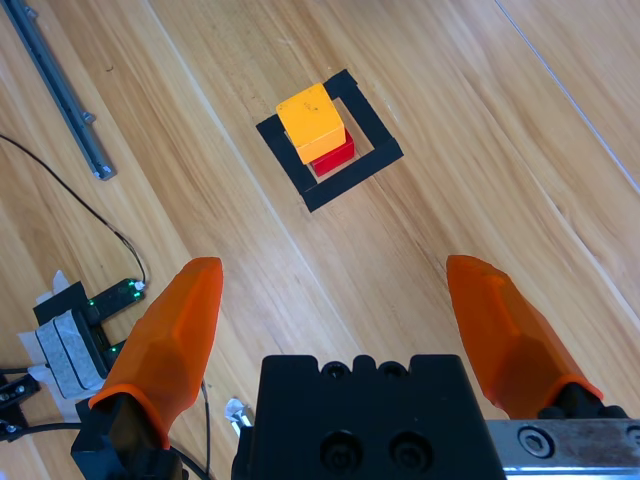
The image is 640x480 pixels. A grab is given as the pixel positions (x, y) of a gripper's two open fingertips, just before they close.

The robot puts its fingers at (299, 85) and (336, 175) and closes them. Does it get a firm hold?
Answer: Yes

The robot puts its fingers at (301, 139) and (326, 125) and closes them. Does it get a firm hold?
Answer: No

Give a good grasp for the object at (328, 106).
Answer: [[280, 150], [347, 114]]

